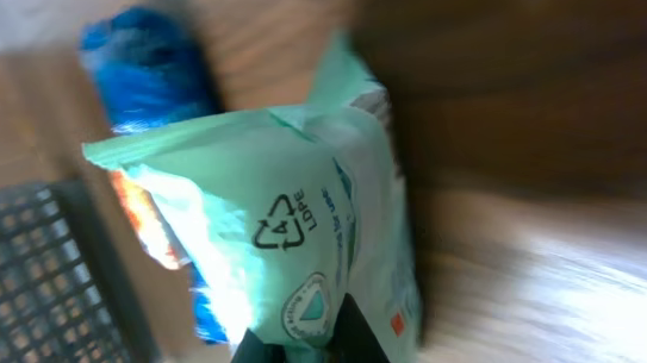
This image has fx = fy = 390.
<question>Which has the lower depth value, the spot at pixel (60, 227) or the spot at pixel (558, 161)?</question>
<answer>Comparing the spot at pixel (60, 227) and the spot at pixel (558, 161), the smaller distance from the camera belongs to the spot at pixel (558, 161).</answer>
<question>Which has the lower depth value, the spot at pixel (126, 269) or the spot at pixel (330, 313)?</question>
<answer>Comparing the spot at pixel (126, 269) and the spot at pixel (330, 313), the smaller distance from the camera belongs to the spot at pixel (330, 313).</answer>
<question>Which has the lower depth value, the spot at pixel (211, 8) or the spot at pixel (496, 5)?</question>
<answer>Comparing the spot at pixel (211, 8) and the spot at pixel (496, 5), the smaller distance from the camera belongs to the spot at pixel (496, 5).</answer>
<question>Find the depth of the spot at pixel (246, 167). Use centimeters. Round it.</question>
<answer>The range from the camera to the spot at pixel (246, 167) is 7 cm.</answer>
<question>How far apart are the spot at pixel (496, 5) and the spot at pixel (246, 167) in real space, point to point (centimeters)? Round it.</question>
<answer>Measured in 3D, the distance from the spot at pixel (496, 5) to the spot at pixel (246, 167) is 6 cm.</answer>
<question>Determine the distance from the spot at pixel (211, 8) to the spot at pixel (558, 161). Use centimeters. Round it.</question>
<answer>Going straight from the spot at pixel (211, 8) to the spot at pixel (558, 161) covers 13 cm.</answer>
